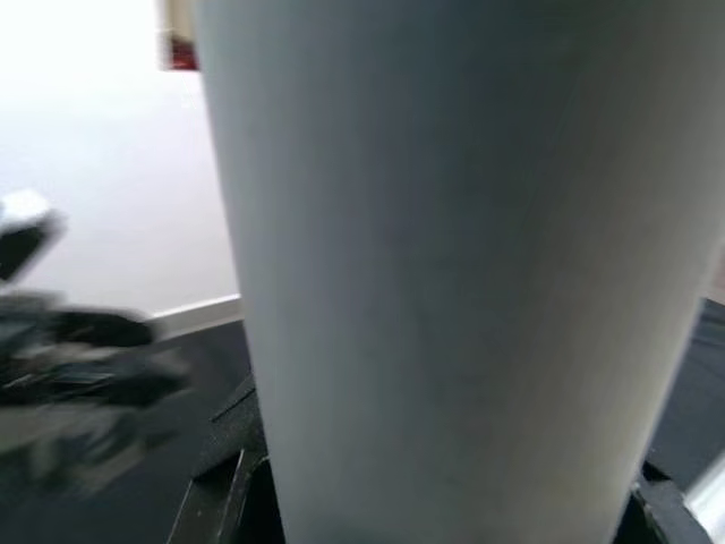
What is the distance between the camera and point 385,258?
0.145 ft

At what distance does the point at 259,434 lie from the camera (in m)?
0.068

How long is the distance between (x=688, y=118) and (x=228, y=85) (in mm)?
44

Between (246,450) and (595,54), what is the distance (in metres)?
0.063

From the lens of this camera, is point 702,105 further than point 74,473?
No

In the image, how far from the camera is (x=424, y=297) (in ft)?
0.147

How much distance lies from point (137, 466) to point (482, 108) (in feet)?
1.016

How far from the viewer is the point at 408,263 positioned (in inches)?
1.72

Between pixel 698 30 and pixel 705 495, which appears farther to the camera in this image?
pixel 705 495

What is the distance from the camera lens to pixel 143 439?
29.1 centimetres

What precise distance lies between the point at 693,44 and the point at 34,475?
0.344 m

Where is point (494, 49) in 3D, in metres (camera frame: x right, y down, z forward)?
(0.011, -0.018, 0.037)

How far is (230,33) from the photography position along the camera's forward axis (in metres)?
0.044

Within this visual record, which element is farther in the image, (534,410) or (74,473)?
(74,473)

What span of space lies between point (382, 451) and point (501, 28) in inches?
1.77

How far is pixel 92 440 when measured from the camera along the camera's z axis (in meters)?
0.286

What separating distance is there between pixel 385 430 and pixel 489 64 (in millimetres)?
39

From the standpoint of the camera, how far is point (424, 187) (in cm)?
4.2

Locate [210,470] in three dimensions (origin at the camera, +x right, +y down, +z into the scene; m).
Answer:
(-0.022, 0.029, 0.065)

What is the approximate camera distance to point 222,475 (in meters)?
0.064

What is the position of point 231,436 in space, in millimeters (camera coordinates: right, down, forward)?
(-20, 26, 70)
